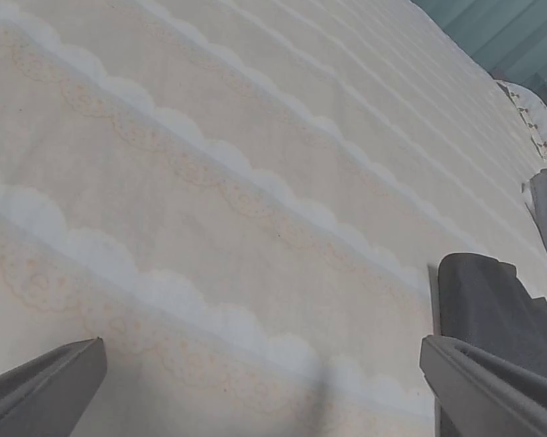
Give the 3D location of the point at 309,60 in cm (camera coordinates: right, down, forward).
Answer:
(3.1, -13.1, 26.9)

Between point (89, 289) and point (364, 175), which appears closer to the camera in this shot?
point (89, 289)

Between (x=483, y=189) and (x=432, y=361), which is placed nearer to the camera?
(x=432, y=361)

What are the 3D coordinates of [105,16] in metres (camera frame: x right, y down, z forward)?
(-0.095, -0.112, 0.160)

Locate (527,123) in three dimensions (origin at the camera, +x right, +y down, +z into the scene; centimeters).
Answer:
(89.6, -31.0, 102.1)

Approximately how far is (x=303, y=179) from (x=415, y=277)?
97 mm

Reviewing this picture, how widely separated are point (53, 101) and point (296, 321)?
0.140 metres

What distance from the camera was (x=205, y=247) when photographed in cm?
13.9

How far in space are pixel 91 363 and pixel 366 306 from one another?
134mm

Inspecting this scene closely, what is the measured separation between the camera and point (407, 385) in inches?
6.57

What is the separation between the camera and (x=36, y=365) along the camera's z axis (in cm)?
7.0

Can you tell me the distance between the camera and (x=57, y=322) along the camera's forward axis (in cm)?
9.4

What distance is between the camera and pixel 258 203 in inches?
6.55

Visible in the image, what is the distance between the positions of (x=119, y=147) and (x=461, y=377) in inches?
5.57

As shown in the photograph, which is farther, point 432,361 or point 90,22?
point 90,22

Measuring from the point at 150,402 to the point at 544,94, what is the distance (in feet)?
6.537

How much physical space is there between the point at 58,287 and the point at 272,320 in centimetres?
8.2

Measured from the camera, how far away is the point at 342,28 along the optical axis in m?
0.364

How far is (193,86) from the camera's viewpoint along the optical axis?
0.177 meters

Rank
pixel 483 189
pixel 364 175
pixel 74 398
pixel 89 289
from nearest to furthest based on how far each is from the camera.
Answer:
1. pixel 74 398
2. pixel 89 289
3. pixel 364 175
4. pixel 483 189

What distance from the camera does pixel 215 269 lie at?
0.137m

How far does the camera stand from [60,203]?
110mm

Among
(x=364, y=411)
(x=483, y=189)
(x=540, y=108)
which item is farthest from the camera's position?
(x=540, y=108)
